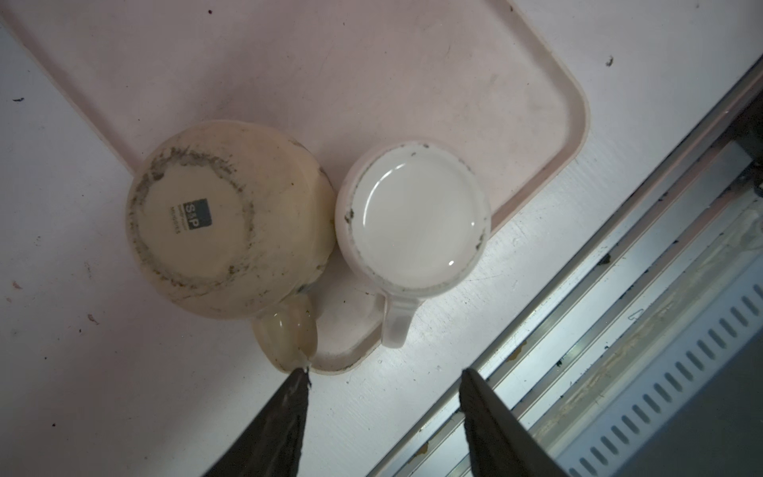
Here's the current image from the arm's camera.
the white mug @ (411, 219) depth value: 3.8 inches
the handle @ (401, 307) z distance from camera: 4.4 inches
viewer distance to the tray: 7.7 inches
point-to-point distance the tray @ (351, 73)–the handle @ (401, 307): 6.5 inches
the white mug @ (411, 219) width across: 2.2 inches
